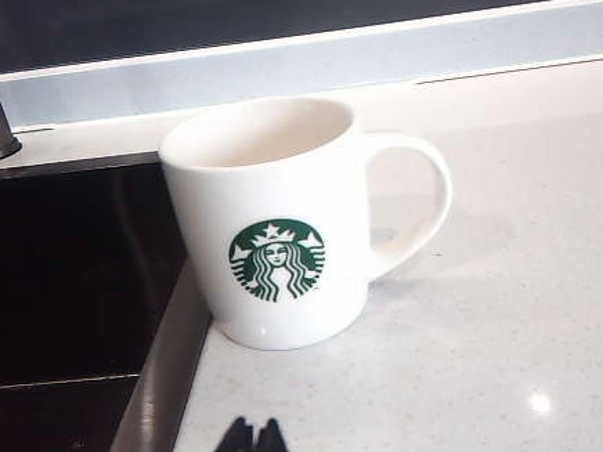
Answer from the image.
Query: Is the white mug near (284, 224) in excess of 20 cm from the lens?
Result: Yes
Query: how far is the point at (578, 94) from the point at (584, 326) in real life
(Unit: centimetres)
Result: I'd say 29.1 cm.
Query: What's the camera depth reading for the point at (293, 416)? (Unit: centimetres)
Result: 24.3 cm, roughly.
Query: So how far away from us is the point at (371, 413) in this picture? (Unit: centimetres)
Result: 23.9 cm or so.
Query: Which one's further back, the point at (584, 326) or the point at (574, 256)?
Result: The point at (574, 256) is deeper.
